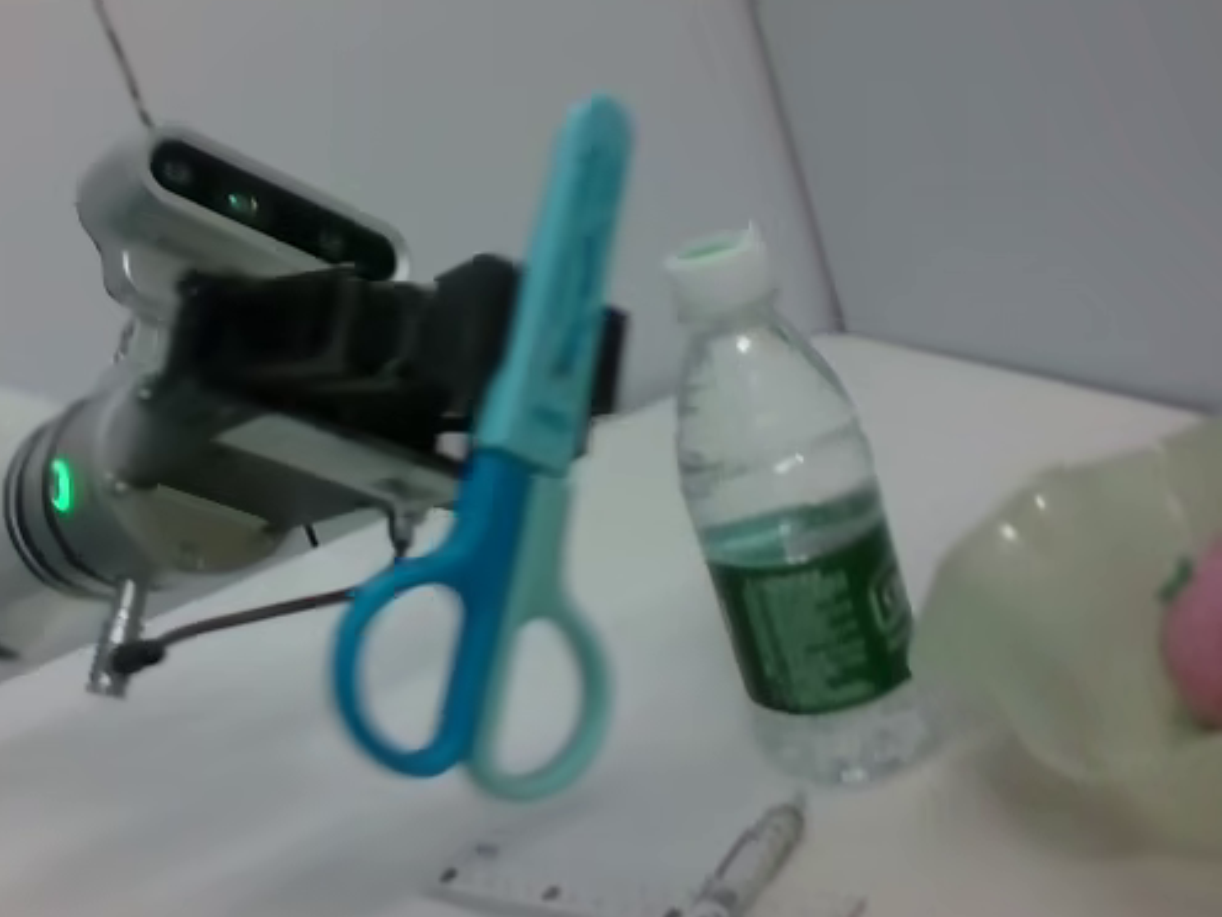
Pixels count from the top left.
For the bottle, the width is 2 inches.
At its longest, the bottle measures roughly 7 inches.
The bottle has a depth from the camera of 18 inches.
